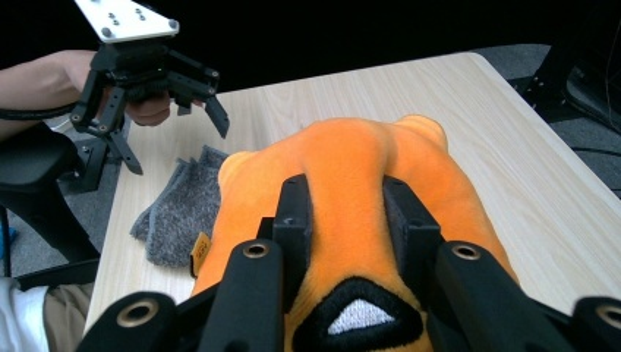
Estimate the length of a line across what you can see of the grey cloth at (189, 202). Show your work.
True size ≈ 16.6 cm
Opposite edges: (149, 261), (224, 152)
Size in the image = √((224 − 149)² + (261 − 152)²) = 132 px
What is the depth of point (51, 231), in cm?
52.3
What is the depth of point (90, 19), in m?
0.259
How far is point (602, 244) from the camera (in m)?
0.336
